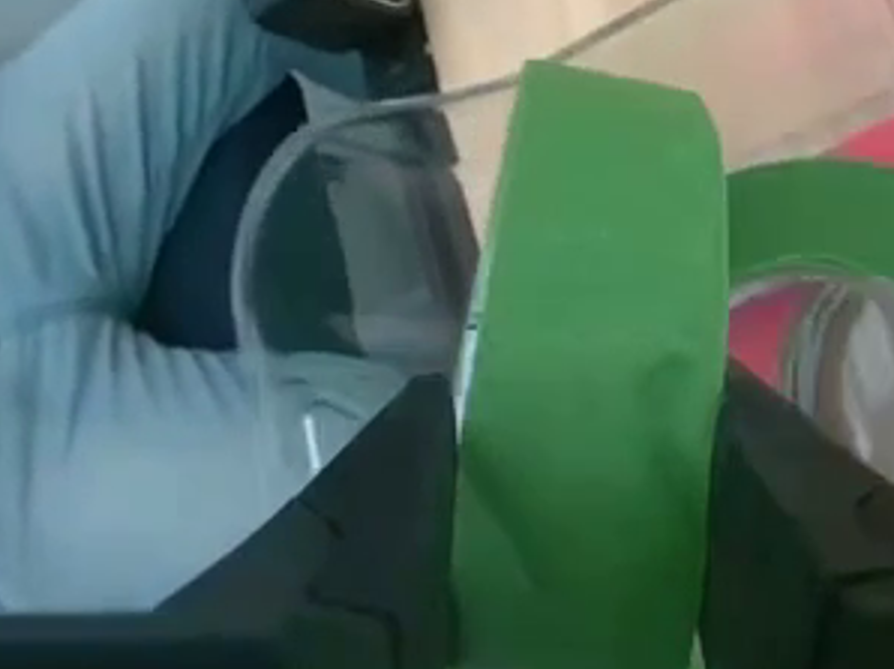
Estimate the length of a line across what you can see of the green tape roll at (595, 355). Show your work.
Physical span ~ 2.3 cm
Opposite edges: (465, 417), (710, 443)
Apparent span = sqrt((710 - 465)**2 + (443 - 417)**2) = 246 px
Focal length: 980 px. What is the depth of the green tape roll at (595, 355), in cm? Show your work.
Depth = focal length * physical span / apparent span = 980 * 2.3 / 246 = 9.2 cm
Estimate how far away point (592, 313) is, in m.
0.095
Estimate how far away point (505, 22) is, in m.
0.286
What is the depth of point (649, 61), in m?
0.259
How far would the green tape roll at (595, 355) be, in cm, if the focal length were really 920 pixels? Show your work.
Depth = focal length * physical span / apparent span = 920 * 2.3 / 246 = 8.6 cm
